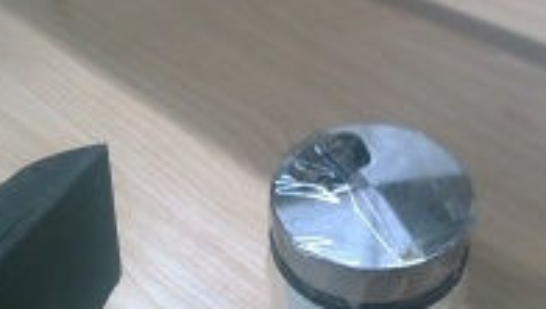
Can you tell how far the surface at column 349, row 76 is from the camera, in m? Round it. About 0.50 m.
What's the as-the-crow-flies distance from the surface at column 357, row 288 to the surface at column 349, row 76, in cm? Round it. They're about 32 cm apart.
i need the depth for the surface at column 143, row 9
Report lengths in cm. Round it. Looks like 59 cm.
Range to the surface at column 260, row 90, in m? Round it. It's roughly 0.49 m from the lens.
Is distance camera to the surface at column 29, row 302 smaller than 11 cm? yes
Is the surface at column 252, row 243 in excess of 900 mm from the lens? no
